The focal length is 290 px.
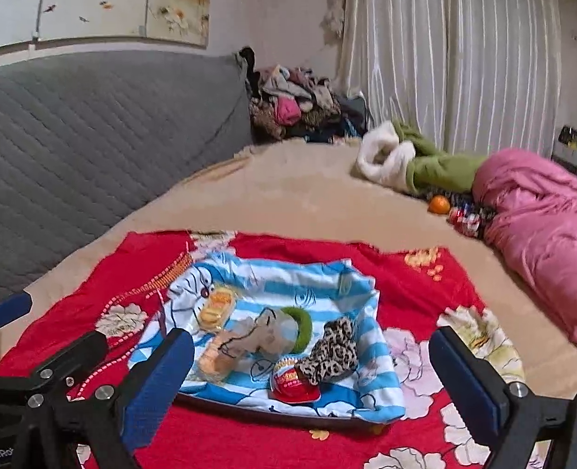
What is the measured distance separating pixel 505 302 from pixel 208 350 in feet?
1.749

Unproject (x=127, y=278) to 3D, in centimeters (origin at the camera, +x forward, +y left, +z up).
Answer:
(50.5, 32.5, -8.4)

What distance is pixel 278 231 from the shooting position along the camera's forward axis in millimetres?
687

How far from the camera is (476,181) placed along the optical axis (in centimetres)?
70.4

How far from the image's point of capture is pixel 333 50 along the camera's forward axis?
2189mm

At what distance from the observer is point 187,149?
45.86 inches

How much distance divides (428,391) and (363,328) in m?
0.124

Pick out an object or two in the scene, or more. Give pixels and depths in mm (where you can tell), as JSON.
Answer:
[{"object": "green scrunchie", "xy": [303, 325]}, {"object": "leopard scrunchie", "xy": [332, 352], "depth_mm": 311}, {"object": "red egg-shaped sweet", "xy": [292, 380], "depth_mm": 289}, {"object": "tray", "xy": [270, 415], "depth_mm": 268}]

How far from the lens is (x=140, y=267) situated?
0.546m

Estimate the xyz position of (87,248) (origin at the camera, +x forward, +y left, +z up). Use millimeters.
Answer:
(656, 563, -32)

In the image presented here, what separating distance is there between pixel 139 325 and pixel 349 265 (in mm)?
358

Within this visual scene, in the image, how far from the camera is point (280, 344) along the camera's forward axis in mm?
328

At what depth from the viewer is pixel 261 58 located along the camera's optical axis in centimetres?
218.5

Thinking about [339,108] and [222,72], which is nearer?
[222,72]

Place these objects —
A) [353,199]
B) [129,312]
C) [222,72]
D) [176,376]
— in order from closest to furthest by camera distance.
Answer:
1. [176,376]
2. [129,312]
3. [353,199]
4. [222,72]

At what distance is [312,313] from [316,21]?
2.672 metres

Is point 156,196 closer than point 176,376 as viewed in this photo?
No

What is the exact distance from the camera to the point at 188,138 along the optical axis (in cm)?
116.9
